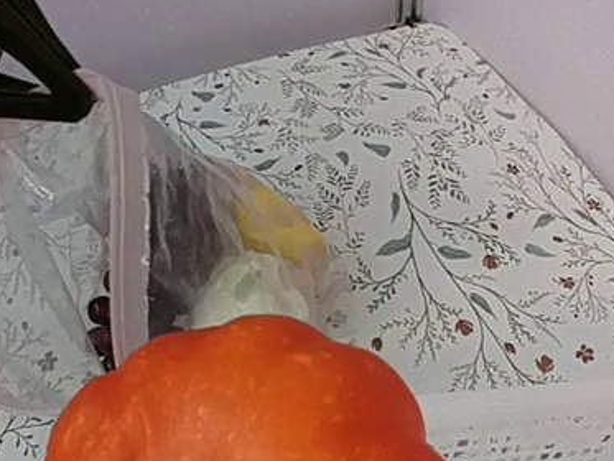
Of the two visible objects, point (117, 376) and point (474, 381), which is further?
point (474, 381)

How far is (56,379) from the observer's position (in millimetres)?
423

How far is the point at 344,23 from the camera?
0.787 meters

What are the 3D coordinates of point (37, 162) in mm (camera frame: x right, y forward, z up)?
(-135, 260, 37)

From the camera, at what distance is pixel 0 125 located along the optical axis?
0.747 feet

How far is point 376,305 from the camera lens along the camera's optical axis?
461mm

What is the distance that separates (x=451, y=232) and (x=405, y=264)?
5.8 centimetres

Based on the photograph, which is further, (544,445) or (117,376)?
(544,445)

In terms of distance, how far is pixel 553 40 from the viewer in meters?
0.553

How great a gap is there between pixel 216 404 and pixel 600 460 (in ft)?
1.169

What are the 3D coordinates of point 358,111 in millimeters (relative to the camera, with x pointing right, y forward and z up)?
(59, 626, 135)

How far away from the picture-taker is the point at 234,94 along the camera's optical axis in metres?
0.660

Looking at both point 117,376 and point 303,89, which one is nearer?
point 117,376

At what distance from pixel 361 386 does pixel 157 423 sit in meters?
0.030

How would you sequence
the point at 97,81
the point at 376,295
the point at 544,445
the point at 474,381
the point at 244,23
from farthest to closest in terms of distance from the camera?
the point at 244,23 > the point at 376,295 > the point at 474,381 > the point at 544,445 > the point at 97,81

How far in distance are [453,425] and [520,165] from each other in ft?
1.168

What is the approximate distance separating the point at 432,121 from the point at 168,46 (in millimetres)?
356

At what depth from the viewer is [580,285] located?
0.466 m

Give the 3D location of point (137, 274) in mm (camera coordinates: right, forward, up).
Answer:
(-68, 219, -17)

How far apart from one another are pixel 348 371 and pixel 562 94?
1.937ft

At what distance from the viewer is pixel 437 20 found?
76.6 cm

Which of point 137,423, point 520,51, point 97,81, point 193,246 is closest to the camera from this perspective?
point 137,423

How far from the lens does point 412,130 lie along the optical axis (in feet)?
1.970
